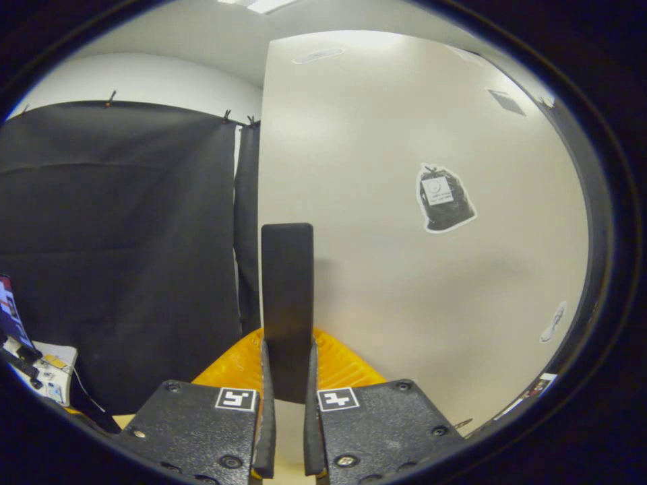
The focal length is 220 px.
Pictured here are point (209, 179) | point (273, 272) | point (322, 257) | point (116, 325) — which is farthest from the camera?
point (209, 179)

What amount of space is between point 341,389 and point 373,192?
0.479 feet

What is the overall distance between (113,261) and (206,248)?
0.860ft

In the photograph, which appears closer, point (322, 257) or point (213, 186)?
point (322, 257)

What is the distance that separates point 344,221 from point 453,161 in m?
0.108

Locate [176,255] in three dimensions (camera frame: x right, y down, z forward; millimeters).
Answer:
(-384, 38, 473)

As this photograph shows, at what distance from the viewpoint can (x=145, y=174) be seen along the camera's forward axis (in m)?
0.380

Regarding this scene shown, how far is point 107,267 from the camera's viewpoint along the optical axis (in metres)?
0.304

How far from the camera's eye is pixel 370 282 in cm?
16.0

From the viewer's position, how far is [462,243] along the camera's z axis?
13.4cm

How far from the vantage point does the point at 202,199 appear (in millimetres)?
523

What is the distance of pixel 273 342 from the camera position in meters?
0.122

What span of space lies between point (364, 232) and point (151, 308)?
0.567 meters

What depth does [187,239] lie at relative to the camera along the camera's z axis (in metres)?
0.500

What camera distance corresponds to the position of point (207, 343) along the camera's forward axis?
490 mm

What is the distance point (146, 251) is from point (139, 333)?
25.8cm

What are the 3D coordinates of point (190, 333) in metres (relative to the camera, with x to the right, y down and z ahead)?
(-0.356, 0.289, 0.463)

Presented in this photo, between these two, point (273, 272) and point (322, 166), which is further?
point (322, 166)

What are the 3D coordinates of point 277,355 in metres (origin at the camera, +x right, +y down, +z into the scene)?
(-0.027, 0.083, 0.121)

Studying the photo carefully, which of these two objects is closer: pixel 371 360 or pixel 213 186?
pixel 371 360

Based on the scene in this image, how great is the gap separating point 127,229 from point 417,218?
1.904 feet

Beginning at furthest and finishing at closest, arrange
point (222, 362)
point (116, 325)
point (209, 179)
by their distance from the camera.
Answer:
point (209, 179) > point (116, 325) > point (222, 362)

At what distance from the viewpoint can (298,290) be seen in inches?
4.94
